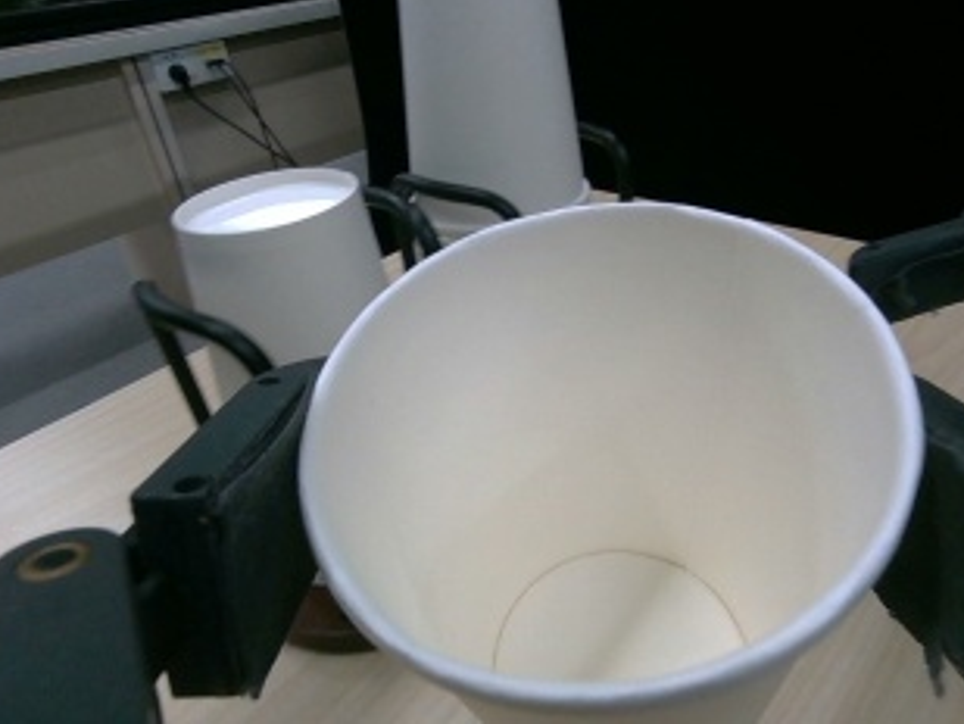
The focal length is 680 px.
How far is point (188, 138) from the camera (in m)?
1.480
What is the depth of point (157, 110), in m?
1.408
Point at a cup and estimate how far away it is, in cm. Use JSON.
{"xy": [616, 444], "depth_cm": 12.2}
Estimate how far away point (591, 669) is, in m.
0.121
